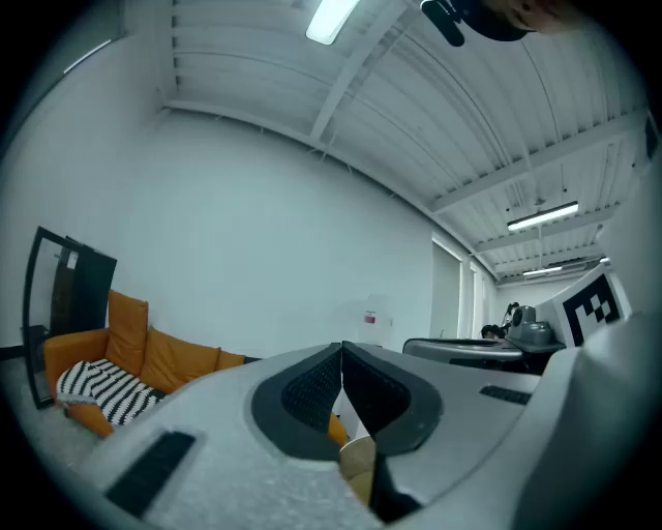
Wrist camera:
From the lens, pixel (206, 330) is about 90 cm away.
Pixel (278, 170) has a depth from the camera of 135 cm.
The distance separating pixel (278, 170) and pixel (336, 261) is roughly 106 cm.
